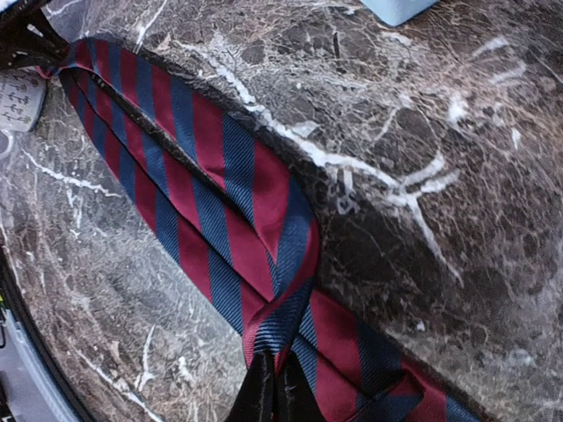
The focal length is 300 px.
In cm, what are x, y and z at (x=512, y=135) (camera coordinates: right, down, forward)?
(10.7, -3.4, 10.2)

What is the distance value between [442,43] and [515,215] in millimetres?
88

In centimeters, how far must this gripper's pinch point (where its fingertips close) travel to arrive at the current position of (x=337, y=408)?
6.0

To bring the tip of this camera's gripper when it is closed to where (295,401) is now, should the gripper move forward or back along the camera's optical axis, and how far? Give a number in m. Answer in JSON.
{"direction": "back", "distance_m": 0.030}

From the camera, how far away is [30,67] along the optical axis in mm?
265

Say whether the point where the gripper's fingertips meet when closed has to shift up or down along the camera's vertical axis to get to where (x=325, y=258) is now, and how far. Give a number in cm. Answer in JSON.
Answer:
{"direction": "up", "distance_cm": 3.0}

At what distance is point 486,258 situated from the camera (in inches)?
4.23

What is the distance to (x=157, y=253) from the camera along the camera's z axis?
186 mm

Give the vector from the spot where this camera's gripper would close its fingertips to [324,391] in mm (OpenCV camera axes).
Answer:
(24, 34, 32)

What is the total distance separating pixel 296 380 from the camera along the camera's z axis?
7.3cm

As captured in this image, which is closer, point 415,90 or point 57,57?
point 415,90

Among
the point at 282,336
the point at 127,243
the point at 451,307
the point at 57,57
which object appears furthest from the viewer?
the point at 57,57

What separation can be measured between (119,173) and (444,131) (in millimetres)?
204

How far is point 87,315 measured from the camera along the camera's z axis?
0.745 ft

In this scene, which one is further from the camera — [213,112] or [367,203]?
[213,112]

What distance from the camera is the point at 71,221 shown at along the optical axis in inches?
9.40

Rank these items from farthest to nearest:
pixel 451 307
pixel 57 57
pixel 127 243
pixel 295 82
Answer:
pixel 57 57 → pixel 127 243 → pixel 295 82 → pixel 451 307

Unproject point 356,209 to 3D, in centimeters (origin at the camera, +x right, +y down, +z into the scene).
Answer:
(3.8, -0.1, 13.4)

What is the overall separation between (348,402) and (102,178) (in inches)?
9.06

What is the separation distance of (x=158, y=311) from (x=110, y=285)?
0.058 meters

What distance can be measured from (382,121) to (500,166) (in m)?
0.059

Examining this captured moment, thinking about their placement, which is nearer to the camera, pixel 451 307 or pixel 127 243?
pixel 451 307

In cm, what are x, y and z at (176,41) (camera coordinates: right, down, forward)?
(-7.0, -12.3, 18.8)

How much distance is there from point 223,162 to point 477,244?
0.129m

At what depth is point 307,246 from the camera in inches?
5.05

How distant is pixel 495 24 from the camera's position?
102 millimetres

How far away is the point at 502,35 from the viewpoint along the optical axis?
0.101 m
